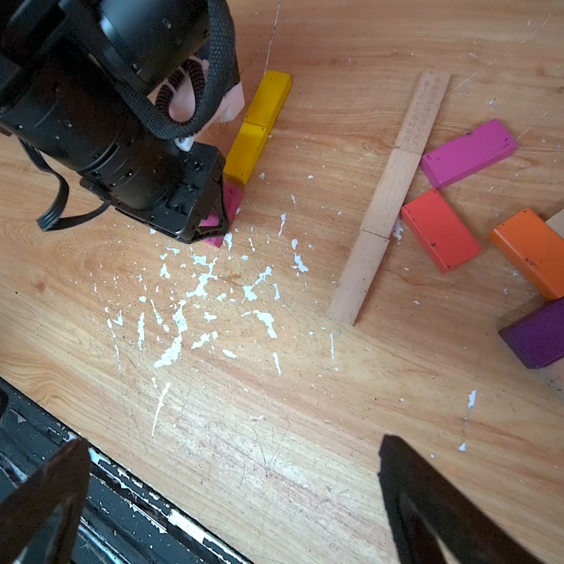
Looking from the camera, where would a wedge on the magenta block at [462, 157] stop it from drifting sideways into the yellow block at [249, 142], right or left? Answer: left
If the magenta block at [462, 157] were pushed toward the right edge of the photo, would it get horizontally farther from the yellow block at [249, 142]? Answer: yes
